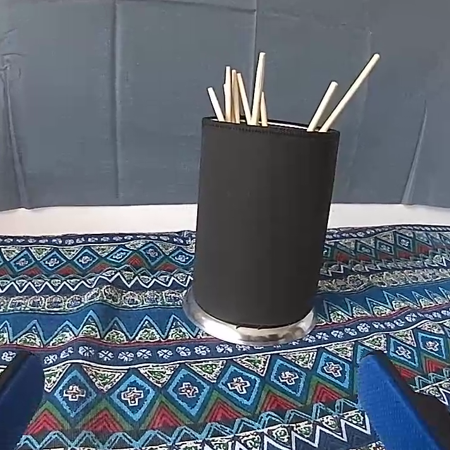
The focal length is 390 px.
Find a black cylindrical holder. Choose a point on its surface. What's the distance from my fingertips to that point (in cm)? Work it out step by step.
Where the fingertips would meet: pixel (198, 346), depth ≈ 13.1 cm
Black cylindrical holder: pixel (263, 225), depth ≈ 26.9 cm
Ahead = object depth - fingertip depth = 26.9 - 13.1 = 13.8 cm
Right of the fingertips ≈ 4.5 cm
Down from the fingertips ≈ -4.8 cm
Total distance = √(ahead² + right² + down²) = √(13.8² + 4.5² + (-4.8)²) = 15.3 cm
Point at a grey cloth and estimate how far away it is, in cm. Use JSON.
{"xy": [188, 54], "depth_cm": 51.2}
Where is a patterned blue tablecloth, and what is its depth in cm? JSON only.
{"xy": [105, 339], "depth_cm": 28.6}
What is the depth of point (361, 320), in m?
0.327
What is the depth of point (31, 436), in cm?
19.1
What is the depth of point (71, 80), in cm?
49.3
